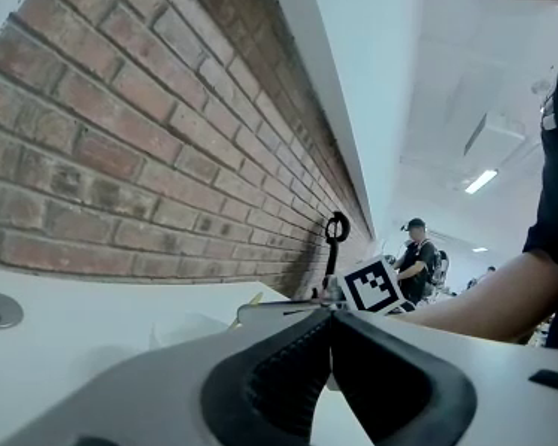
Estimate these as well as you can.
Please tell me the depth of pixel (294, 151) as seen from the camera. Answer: about 0.799 m
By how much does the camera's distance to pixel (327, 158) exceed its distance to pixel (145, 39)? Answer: about 0.799 m
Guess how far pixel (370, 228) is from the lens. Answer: about 3.241 m
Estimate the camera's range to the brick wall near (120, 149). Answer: about 0.340 m
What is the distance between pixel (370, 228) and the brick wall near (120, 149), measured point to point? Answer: about 3.345 m
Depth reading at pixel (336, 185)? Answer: about 1.346 m
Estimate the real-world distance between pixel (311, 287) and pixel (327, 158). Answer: about 0.991 m
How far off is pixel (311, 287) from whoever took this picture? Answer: about 1.660 m
